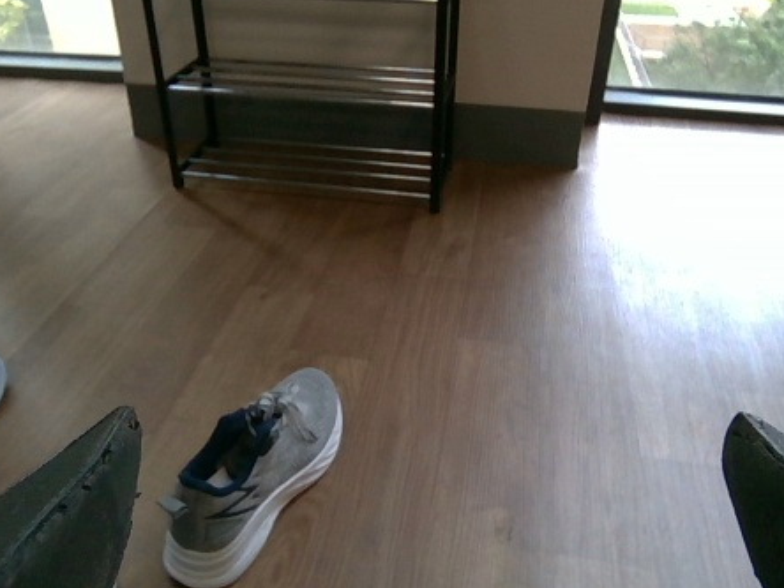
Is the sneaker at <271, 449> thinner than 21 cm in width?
Yes
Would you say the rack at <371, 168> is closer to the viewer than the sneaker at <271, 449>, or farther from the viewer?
farther
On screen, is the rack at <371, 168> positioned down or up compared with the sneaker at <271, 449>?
up
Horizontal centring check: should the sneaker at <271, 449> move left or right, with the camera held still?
right
